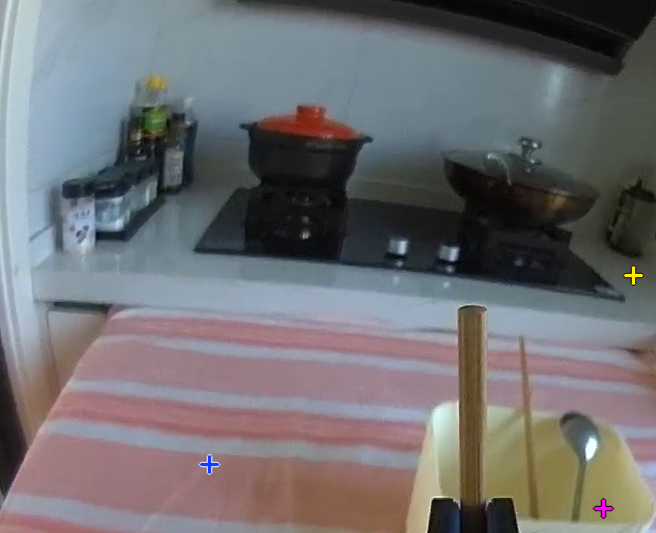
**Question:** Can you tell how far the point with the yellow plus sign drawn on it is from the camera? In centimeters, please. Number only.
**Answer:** 105

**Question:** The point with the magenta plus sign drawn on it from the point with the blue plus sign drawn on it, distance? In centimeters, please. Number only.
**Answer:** 35

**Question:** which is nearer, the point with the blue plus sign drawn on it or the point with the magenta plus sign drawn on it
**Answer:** point with the magenta plus sign drawn on it

